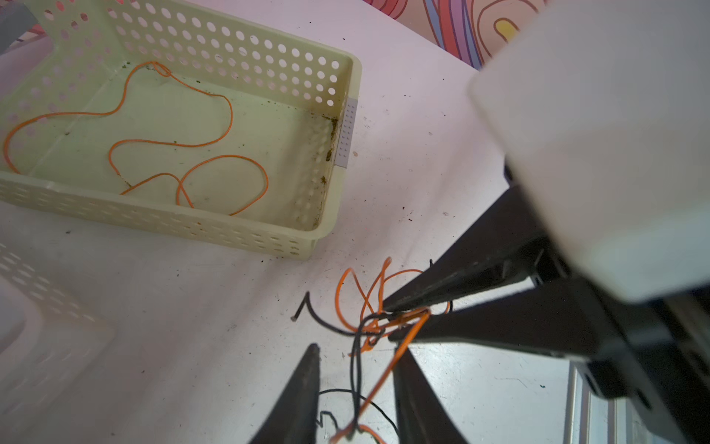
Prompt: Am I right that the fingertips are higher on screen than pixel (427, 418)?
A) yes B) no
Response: A)

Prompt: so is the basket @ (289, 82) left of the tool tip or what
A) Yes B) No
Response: A)

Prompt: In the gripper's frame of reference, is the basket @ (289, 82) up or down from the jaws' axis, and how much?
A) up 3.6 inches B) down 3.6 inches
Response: A)

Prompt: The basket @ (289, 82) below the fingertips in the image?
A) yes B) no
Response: B)

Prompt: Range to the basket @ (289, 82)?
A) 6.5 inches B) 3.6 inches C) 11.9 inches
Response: C)

